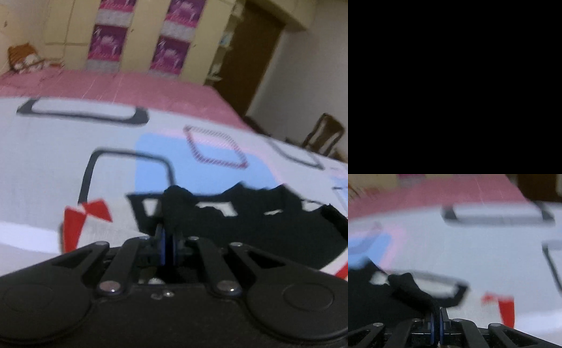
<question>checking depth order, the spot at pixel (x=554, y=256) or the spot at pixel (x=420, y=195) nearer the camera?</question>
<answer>spot at pixel (x=554, y=256)</answer>
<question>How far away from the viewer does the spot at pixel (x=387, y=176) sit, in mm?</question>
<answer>2148</answer>
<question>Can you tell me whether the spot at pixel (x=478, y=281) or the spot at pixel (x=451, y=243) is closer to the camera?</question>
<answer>spot at pixel (x=478, y=281)</answer>
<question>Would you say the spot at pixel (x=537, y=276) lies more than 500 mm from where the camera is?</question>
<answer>No.</answer>
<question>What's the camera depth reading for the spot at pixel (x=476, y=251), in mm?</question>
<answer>259</answer>
